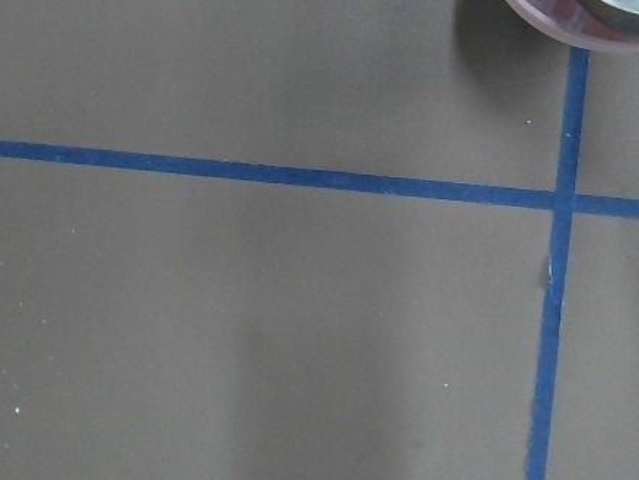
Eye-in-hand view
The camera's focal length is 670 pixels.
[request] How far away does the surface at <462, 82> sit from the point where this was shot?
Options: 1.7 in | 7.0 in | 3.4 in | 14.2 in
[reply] 14.2 in
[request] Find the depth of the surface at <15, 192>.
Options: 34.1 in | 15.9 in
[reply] 15.9 in
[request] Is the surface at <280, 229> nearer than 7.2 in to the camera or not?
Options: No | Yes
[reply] No
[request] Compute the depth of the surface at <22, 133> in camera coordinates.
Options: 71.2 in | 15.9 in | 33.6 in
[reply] 15.9 in
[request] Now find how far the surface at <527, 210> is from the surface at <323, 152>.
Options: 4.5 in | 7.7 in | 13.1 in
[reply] 4.5 in
